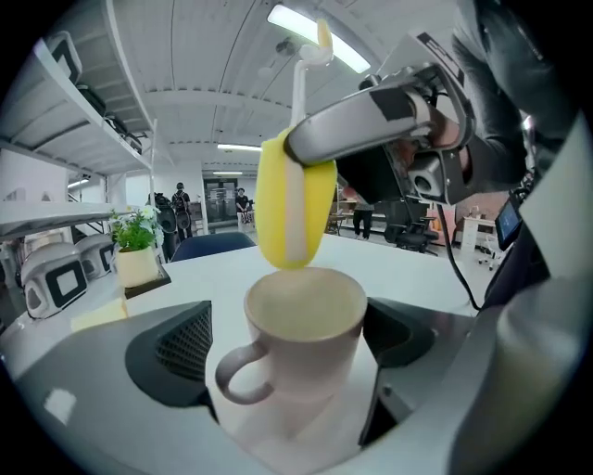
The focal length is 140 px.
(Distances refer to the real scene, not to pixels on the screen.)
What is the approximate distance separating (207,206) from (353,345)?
482.7 cm

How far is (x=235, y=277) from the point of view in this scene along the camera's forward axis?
0.975 ft

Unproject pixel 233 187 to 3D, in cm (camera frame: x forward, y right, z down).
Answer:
(403.1, -182.7, -149.1)

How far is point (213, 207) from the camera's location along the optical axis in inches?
156.71

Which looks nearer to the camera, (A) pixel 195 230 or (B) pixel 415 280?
(B) pixel 415 280

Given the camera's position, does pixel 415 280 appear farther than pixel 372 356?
Yes

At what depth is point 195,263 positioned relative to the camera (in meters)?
0.376

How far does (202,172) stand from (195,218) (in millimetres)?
1580

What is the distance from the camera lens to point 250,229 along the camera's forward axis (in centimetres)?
419.8

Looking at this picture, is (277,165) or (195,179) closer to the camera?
(277,165)

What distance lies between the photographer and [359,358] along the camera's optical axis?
0.109 meters

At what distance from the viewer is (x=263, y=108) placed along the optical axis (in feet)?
6.496

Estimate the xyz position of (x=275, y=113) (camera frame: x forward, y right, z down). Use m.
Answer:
(2.156, -0.325, -2.339)

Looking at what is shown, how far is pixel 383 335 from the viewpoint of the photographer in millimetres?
61

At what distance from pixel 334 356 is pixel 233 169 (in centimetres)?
489.3

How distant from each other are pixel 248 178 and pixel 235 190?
55.0 centimetres

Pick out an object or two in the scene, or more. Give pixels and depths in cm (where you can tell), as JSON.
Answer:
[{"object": "small potted plant", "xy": [136, 245]}, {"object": "brush", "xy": [292, 208], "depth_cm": 9.8}, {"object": "cup", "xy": [302, 342], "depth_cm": 5.4}, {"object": "blue chair", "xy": [212, 245], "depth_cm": 48.6}]

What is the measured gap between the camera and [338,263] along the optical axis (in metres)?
0.350
